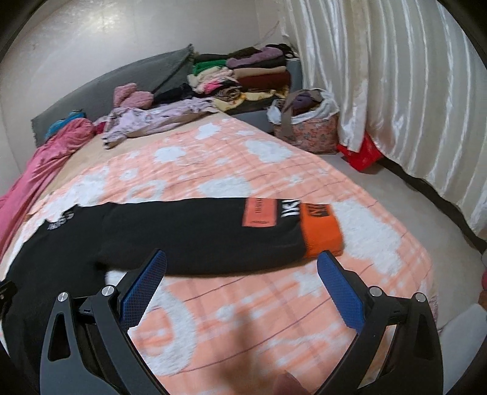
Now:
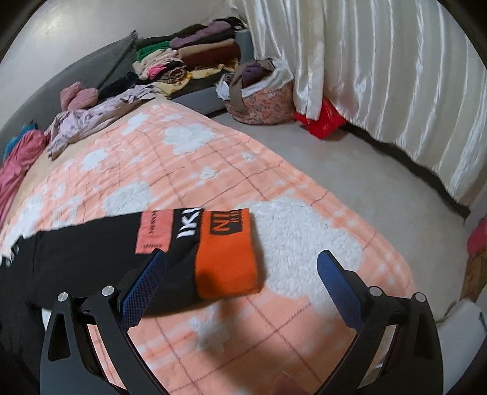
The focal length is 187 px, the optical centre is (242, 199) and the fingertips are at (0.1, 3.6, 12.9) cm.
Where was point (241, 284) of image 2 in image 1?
[333, 246]
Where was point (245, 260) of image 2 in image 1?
[335, 231]
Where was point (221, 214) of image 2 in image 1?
[312, 205]
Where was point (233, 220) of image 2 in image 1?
[322, 209]
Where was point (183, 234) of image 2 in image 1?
[289, 214]
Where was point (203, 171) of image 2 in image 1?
[292, 177]
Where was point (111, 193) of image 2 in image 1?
[205, 182]
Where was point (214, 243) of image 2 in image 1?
[313, 221]
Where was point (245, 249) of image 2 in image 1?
[333, 226]
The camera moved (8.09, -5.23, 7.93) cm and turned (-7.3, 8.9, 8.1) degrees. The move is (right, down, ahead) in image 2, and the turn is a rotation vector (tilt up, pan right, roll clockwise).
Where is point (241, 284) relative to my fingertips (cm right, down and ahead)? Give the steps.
In image 1: (333, 246)
Lens distortion: significant, but it mostly cancels in the depth
Without the rotation = (333, 246) rotated by (7.3, -8.9, -8.1) degrees = (302, 209)
Parallax in y = 209 - 284 = -75 px
Pixels from centre = 209 - 199 = 10 px
Depth = (focal length × move down - pixels from centre × move ahead) / parallax = (187 × (-5.23) - 10 × 7.93) / (-75) = (-978.01 - 79.3) / (-75) = -1057.31 / (-75) = 14.1 cm
Right of the camera ≈ -0.1 cm
Down from the camera ≈ 6.9 cm
From the fingertips = (right, down, depth) - fingertips = (-0.1, 6.9, 14.1) - (0.1, 3.6, 12.9) = (-0.2, 3.3, 1.2) cm
Between the fingers? no
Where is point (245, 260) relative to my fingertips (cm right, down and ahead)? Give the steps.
In image 1: (335, 231)
Lens distortion: significant, but it mostly cancels in the depth
Without the rotation = (335, 231) rotated by (7.3, -8.9, -8.1) degrees = (302, 195)
Parallax in y = 195 - 260 = -65 px
Pixels from centre = 195 - 199 = -4 px
Depth = (focal length × move down - pixels from centre × move ahead) / parallax = (187 × (-5.23) - (-4) × 7.93) / (-65) = (-978.01 - (-31.72)) / (-65) = -946.29 / (-65) = 14.6 cm
Right of the camera ≈ 0.3 cm
Down from the camera ≈ 4.9 cm
From the fingertips = (right, down, depth) - fingertips = (0.3, 4.9, 14.6) - (0.1, 3.6, 12.9) = (0.2, 1.3, 1.7) cm
Between the fingers? maybe
